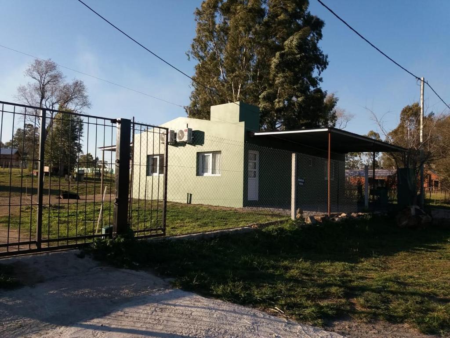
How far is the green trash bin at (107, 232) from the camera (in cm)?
555.9
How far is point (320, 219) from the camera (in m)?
9.141
